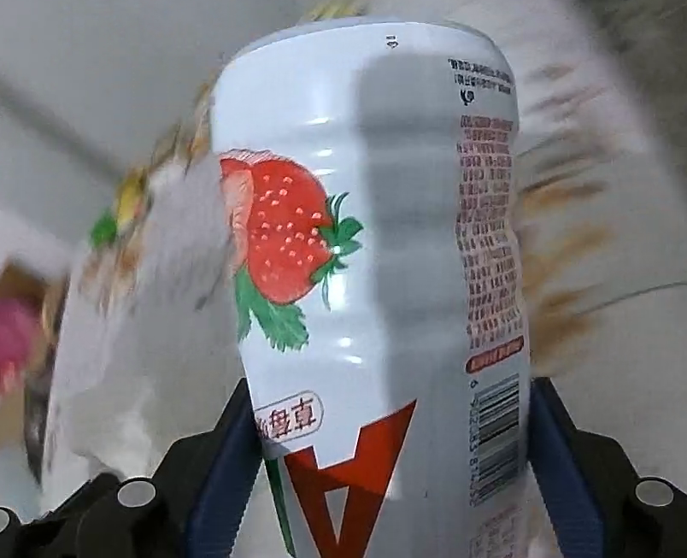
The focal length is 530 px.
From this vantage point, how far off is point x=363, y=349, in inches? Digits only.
3.5

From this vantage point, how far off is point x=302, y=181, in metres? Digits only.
0.089

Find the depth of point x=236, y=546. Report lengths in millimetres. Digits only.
251

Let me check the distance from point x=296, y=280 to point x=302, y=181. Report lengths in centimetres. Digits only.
1.7

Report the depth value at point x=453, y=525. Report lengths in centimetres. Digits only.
9.1

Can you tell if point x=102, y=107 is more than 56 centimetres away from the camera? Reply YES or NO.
YES.

